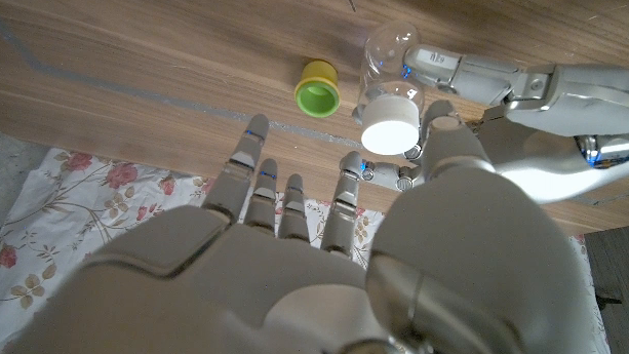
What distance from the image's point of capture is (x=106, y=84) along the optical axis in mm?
335

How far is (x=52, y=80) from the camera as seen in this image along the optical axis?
0.34 m

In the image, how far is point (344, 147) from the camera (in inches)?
15.82

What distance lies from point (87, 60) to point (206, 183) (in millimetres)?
318

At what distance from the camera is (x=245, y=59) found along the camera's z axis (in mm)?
276

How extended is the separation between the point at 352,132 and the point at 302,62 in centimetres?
13.5

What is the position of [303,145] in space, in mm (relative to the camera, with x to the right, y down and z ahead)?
(-19, -52, 410)

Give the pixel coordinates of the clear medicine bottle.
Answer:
[384,66]

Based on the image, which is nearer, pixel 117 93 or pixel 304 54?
pixel 304 54

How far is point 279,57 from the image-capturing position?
0.27 m

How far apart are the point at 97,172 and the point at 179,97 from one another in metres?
0.35

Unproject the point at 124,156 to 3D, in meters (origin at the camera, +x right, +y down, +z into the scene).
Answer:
(-0.416, -0.040, 0.516)

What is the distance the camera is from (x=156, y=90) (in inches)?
13.18

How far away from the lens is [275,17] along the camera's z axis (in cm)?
23.4

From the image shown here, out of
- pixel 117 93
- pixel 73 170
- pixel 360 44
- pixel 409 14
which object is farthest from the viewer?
pixel 73 170

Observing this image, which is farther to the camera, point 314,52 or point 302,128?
point 302,128

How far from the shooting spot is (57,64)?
1.029 ft

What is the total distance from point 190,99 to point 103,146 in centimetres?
29.6
